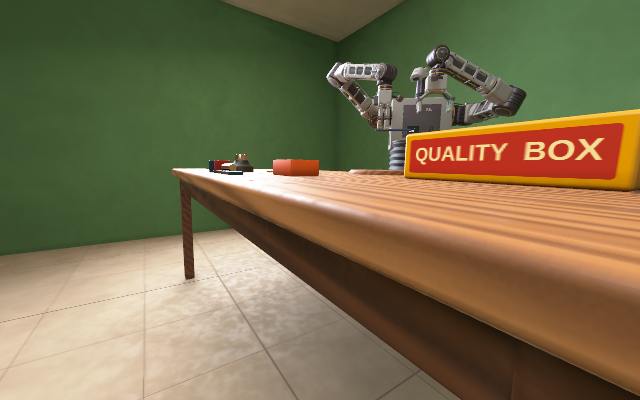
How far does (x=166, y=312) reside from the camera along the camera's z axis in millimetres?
1426

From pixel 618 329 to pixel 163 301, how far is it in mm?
1864

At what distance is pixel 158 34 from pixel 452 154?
10.572 feet

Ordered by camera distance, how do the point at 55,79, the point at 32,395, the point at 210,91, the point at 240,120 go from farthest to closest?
the point at 240,120 > the point at 210,91 > the point at 55,79 > the point at 32,395

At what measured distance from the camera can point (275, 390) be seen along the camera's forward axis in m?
0.945

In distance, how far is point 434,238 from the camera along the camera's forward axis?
161 millimetres

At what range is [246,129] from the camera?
3263mm

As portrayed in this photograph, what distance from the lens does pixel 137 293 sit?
1628 mm

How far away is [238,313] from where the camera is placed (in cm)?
142.8

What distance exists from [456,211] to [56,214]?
3.355m

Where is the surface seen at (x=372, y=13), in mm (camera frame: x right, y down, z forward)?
(634, -2252, 3122)

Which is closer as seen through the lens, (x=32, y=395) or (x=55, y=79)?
(x=32, y=395)

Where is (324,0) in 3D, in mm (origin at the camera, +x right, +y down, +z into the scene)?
(50, -2232, 2892)

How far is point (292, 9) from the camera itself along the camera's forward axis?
3.069m

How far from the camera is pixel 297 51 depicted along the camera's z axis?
351.9cm

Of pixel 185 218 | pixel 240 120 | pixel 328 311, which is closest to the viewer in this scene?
pixel 328 311

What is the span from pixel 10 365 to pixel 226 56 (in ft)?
10.123

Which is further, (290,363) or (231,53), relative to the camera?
(231,53)

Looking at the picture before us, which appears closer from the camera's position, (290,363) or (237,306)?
(290,363)

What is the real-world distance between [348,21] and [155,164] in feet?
9.521

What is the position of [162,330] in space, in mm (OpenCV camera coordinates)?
(-775, 642, 1272)

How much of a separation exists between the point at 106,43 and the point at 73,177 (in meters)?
1.302

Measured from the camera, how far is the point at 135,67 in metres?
2.583
